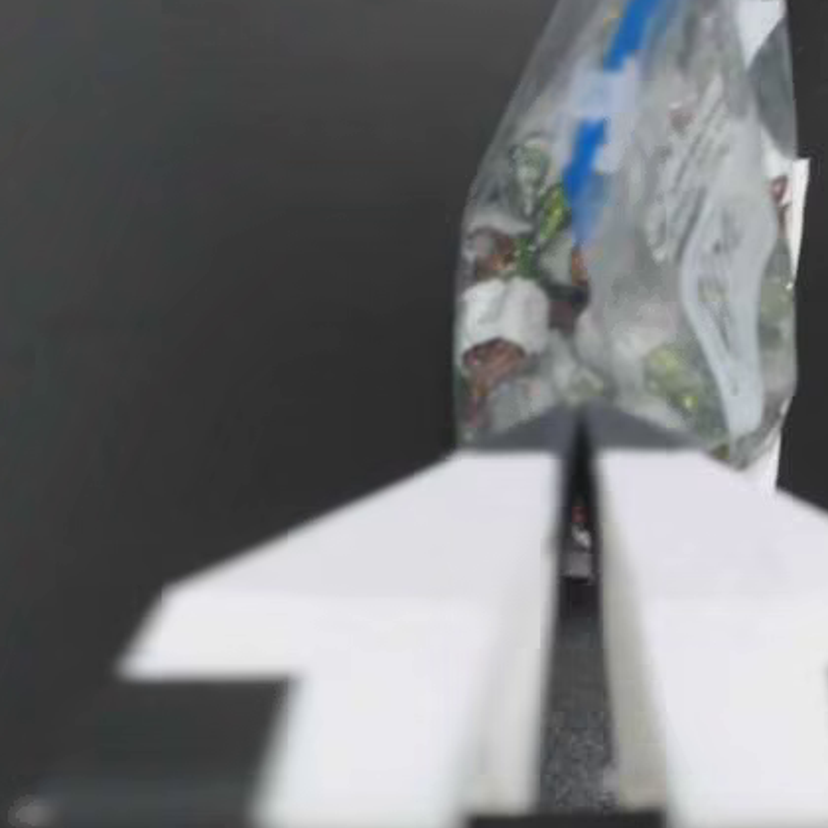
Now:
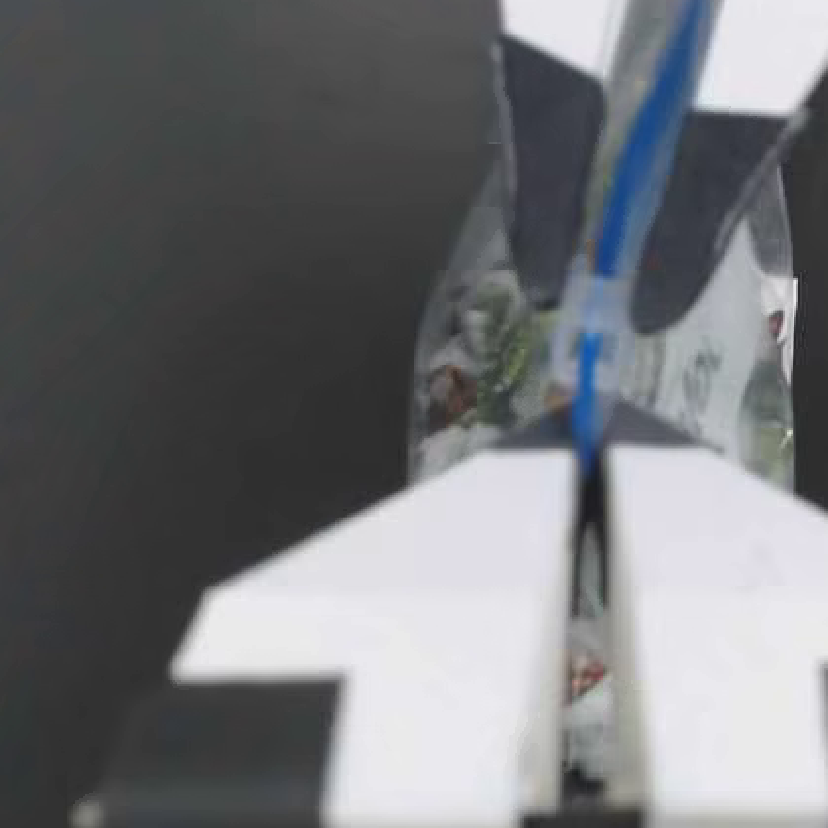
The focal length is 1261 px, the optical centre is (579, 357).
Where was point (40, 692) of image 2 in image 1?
[120, 516]
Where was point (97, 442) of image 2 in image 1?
[162, 299]
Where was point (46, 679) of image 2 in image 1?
[125, 504]
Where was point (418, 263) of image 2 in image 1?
[455, 141]
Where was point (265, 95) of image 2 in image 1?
out of view
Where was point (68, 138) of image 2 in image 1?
[124, 25]
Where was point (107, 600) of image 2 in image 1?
[177, 437]
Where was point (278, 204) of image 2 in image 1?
[323, 86]
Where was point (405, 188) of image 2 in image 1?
[441, 73]
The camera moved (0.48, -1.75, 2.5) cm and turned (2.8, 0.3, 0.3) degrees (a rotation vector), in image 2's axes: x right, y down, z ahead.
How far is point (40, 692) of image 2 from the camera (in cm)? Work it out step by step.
Match in image 1: (120, 516)
Lens distortion: small
With the camera's turn undone = (120, 516) rotated by (-2.8, -0.3, -0.3) degrees = (110, 582)
Shift in y = 582 - 692 = -110 px
Pixels from centre = 582 - 357 = 225 px
Depth = (focal length * move down - pixels from centre * move ahead) / shift = (1261 * (-1.75) - 225 * 2.5) / (-110) = (-2206.75 - 562.5) / (-110) = -2769.25 / (-110) = 25.2 cm
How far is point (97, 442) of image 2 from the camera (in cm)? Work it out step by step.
Match in image 1: (162, 299)
Lens distortion: small
With the camera's turn undone = (162, 299) rotated by (-2.8, -0.3, -0.3) degrees = (155, 363)
Shift in y = 363 - 442 = -79 px
Pixels from centre = 363 - 357 = 6 px
Depth = (focal length * move down - pixels from centre * move ahead) / shift = (1261 * (-1.75) - 6 * 2.5) / (-79) = (-2206.75 - 15) / (-79) = -2221.75 / (-79) = 28.1 cm
